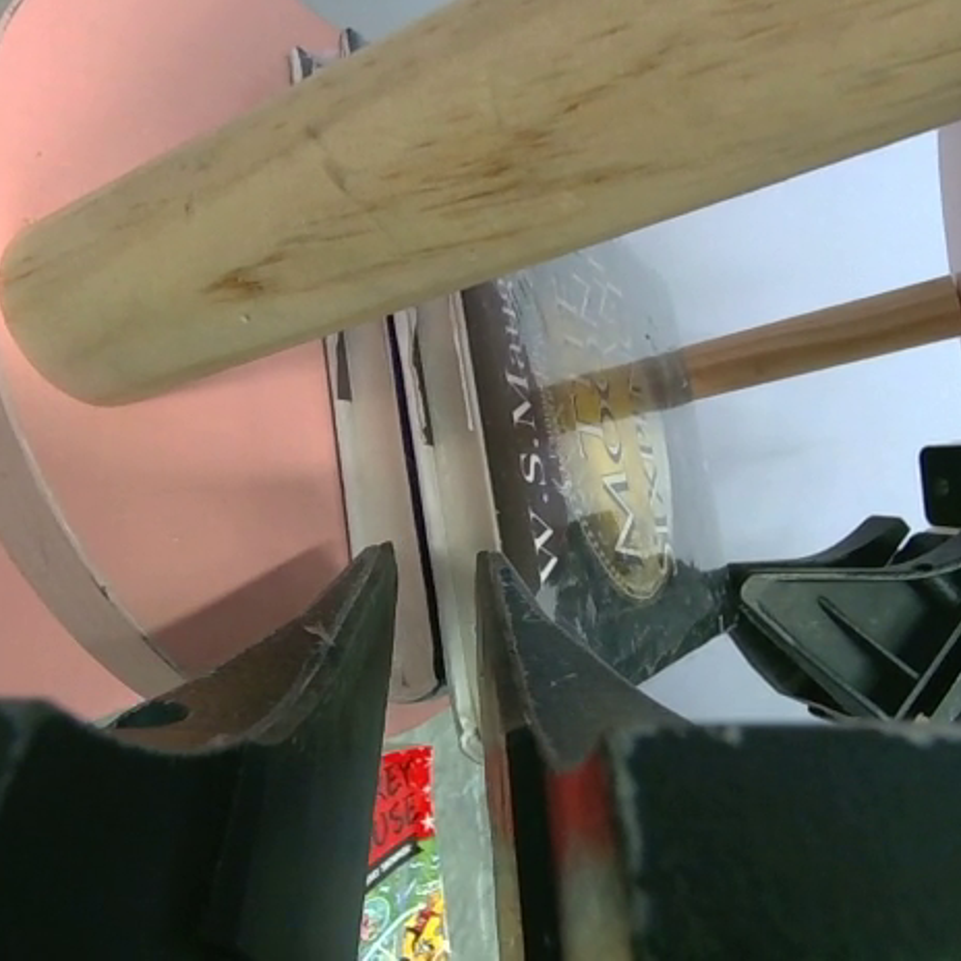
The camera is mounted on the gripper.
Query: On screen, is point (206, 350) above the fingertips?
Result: yes
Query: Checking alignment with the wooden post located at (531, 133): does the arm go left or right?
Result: right
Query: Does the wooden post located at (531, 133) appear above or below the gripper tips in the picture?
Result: above
